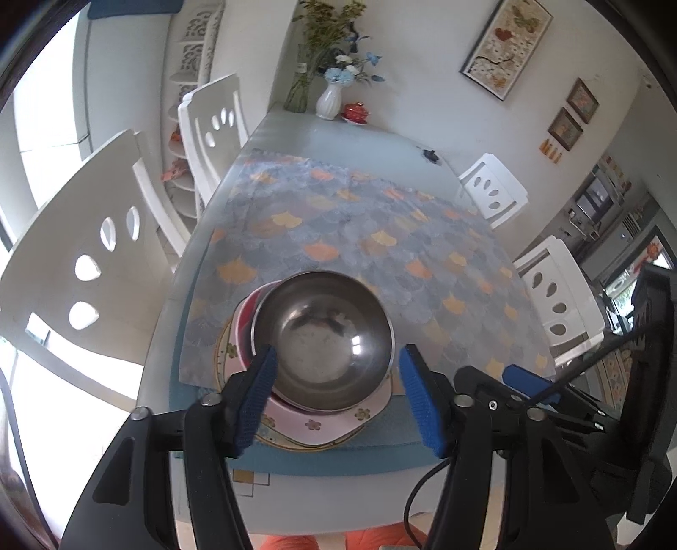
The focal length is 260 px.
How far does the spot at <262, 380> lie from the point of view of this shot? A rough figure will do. approx. 10 centimetres
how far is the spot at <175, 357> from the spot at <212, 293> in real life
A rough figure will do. approx. 10 centimetres
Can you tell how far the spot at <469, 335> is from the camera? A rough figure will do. approx. 43 centimetres
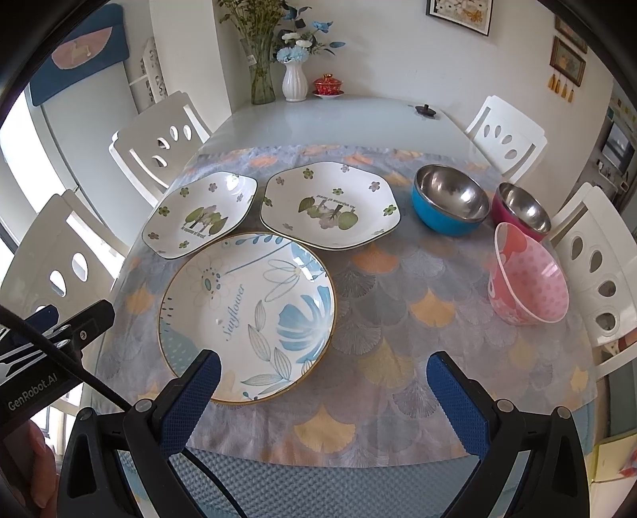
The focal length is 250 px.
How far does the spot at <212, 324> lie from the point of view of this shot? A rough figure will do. approx. 26 centimetres
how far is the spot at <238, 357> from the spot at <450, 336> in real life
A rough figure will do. approx. 23 centimetres
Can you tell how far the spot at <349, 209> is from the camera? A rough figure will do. approx. 35 centimetres
